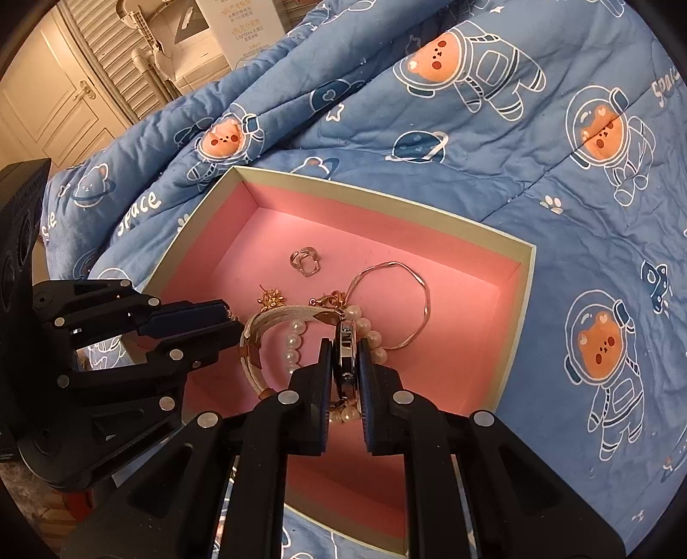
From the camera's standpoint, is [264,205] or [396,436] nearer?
[396,436]

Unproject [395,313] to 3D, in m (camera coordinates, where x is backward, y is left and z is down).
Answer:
(-0.150, -0.031, 0.021)

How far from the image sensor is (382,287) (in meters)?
0.159

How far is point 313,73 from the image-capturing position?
0.168m

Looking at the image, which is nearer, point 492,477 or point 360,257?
point 492,477

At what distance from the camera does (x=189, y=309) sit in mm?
132

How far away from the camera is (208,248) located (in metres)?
0.177

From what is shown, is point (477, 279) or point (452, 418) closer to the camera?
point (452, 418)

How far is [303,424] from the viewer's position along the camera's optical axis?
0.070 meters

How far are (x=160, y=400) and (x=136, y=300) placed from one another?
0.065 metres

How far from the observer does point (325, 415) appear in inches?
2.93

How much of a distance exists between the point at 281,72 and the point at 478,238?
0.200m

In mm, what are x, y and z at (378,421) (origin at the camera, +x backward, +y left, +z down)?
(-71, -11, 44)

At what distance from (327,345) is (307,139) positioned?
0.654 feet

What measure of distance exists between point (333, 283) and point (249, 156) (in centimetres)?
15.0

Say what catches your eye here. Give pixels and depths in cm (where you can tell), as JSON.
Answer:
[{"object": "thin bangle", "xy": [408, 297]}, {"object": "watch", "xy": [345, 353], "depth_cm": 10.6}, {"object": "pearl bracelet", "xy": [296, 344]}]

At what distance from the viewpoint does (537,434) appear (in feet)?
0.321

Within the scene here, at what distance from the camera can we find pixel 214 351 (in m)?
0.123
